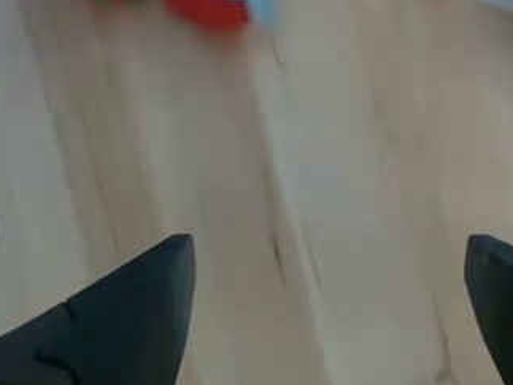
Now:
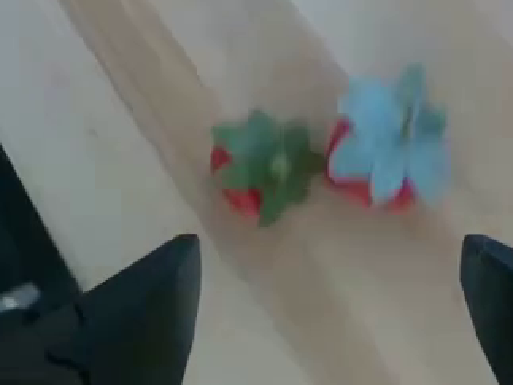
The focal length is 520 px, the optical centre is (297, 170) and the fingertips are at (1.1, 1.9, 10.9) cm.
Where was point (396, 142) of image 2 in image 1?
out of view
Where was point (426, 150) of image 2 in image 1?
out of view
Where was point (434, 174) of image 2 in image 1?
[264, 11]
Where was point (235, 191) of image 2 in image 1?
out of view
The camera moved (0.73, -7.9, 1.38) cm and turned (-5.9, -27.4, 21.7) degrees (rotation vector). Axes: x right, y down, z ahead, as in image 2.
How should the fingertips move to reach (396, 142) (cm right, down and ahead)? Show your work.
Same point in image 1: out of view, so can't triangulate
Depth by eye ≈ 14.2 cm
Right of the camera = (x − centre x) × depth ÷ focal length = (396 − 297) × 14.2 ÷ 520 = 2.7 cm
Down from the camera = (y − centre y) × depth ÷ focal length = (142 − 170) × 14.2 ÷ 520 = -0.8 cm
Offset = (right, down, depth) − fingertips = (2.7, -0.8, 14.2) − (1.1, 1.9, 10.9) = (1.6, -2.7, 3.3) cm
Between the fingers? no
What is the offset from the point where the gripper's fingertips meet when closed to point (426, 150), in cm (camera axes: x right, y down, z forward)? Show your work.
Same point in image 1: out of view, so can't triangulate
Depth by eye ≈ 14.3 cm
Right of the camera = (x − centre x) × depth ÷ focal length = (426 − 297) × 14.3 ÷ 520 = 3.5 cm
Down from the camera = (y − centre y) × depth ÷ focal length = (150 − 170) × 14.3 ÷ 520 = -0.6 cm
Offset = (right, down, depth) − fingertips = (3.5, -0.6, 14.3) − (1.1, 1.9, 10.9) = (2.4, -2.5, 3.4) cm
Between the fingers? no
